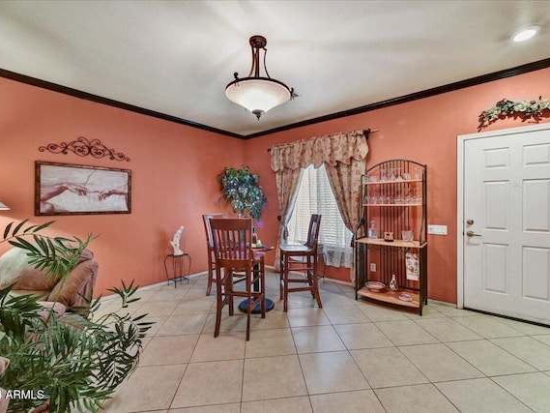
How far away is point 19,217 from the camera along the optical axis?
9.02 feet

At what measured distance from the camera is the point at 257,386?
5.78ft

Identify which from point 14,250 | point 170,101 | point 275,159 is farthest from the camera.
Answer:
point 275,159

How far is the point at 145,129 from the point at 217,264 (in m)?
2.56

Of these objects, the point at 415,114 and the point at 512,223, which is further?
the point at 415,114

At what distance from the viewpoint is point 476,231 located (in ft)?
8.96

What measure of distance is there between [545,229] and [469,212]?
64 centimetres

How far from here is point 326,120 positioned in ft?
13.0

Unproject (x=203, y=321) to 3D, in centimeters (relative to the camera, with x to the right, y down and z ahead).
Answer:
(-80, 129, 274)

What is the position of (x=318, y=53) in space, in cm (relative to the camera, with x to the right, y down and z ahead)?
(43, -147, 231)

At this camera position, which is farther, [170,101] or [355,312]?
[170,101]

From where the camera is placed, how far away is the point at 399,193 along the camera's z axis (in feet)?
10.4

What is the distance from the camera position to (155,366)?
201 cm

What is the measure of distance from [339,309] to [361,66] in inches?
110

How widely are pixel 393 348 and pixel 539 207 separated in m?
2.10

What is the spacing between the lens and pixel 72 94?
3.08 meters

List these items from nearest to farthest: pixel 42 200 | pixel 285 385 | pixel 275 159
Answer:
pixel 285 385
pixel 42 200
pixel 275 159

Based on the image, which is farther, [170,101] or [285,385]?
[170,101]

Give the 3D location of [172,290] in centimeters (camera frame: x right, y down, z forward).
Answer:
(-154, 127, 370)

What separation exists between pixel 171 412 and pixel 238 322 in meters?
1.16

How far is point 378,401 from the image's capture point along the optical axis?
62.3 inches

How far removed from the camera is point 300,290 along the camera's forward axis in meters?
2.98

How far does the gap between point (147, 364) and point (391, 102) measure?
4030 millimetres
